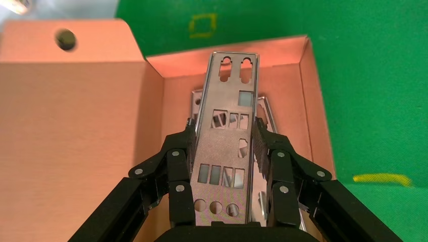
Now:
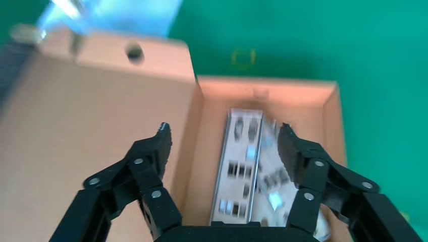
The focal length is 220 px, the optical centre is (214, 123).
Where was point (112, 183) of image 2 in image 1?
on the gripper
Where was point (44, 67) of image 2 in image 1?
out of view
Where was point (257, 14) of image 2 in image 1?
out of view
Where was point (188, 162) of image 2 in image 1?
hidden
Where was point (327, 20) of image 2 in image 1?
out of view
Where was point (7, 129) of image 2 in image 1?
out of view
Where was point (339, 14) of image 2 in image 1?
out of view
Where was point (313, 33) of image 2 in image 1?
out of view
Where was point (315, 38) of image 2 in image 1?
out of view
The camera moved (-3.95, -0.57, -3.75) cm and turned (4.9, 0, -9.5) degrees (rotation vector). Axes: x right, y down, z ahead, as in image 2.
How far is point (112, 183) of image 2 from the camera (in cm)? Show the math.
In image 1: it moves with the camera, so can't triangulate
Estimated depth ≈ 10.2 cm
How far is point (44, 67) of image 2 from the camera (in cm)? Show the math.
In image 1: out of view, so can't triangulate
Estimated depth ≈ 27.8 cm
